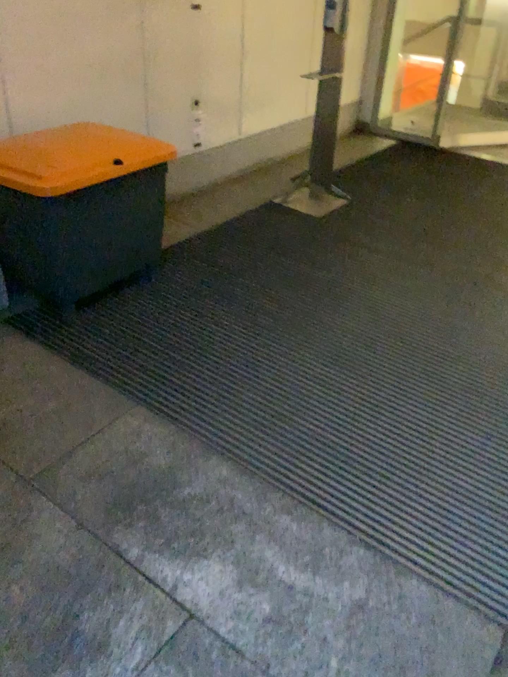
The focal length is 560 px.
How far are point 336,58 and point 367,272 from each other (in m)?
1.43

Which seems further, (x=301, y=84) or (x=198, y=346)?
(x=301, y=84)

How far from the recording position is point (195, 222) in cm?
363

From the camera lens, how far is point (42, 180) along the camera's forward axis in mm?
2176

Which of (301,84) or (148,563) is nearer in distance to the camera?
(148,563)

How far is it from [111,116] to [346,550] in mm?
2627

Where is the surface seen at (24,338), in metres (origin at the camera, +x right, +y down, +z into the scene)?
(-1.01, 0.03, 2.47)

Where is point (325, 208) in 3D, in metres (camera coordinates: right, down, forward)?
(0.51, -0.85, 3.91)

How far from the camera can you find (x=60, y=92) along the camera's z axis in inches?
113

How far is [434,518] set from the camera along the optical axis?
1770 millimetres

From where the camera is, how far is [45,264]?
238 centimetres

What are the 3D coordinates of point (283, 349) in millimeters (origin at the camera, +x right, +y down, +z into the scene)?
(135, 80, 2514)

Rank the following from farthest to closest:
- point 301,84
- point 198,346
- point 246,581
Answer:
point 301,84 → point 198,346 → point 246,581

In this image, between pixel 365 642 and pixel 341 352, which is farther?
pixel 341 352

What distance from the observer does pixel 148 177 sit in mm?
2574

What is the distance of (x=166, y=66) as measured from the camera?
3369mm

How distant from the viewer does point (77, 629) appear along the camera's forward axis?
1.42 meters

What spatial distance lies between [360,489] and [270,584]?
0.47m

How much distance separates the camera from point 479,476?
6.33 ft

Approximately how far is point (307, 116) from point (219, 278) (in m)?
2.53

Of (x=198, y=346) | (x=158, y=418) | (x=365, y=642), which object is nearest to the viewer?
(x=365, y=642)

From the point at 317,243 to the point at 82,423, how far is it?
196cm

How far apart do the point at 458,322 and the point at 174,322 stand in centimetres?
139
